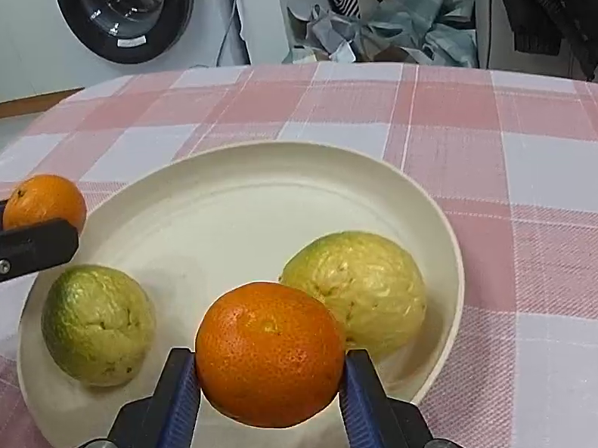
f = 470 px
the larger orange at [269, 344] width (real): 37 mm
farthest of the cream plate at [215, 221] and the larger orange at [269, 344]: The cream plate
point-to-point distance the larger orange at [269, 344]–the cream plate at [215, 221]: 148 mm
